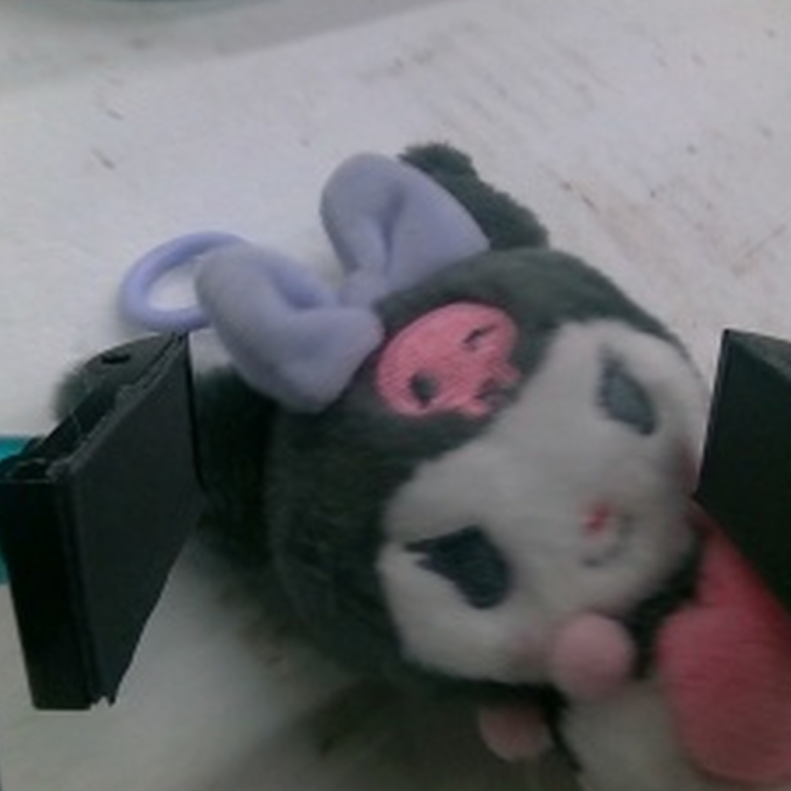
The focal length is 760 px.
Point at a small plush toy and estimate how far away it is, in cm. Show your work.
Location: (453, 404)
Edges: (288, 607), (706, 403)
Size in pixels = sqrt((706 - 288)**2 + (607 - 403)**2) = 465 px
True size ~ 6.3 cm
Depth = focal length * true size / size in pixels = 760 * 6.3 / 465 = 10.3 cm
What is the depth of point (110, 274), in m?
0.152
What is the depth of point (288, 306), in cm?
10.6
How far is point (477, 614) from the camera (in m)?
0.094
